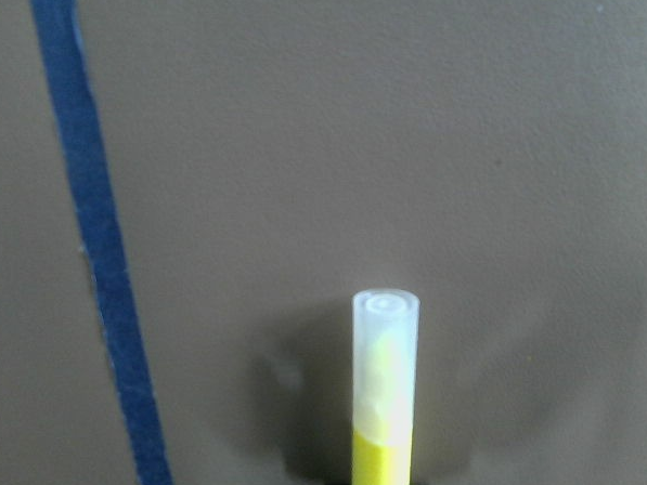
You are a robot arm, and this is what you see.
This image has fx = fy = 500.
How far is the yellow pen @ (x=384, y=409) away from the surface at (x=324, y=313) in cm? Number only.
2.8
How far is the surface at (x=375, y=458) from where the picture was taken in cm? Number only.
12.8
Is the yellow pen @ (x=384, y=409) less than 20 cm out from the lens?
yes
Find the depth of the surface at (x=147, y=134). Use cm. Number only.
11.7
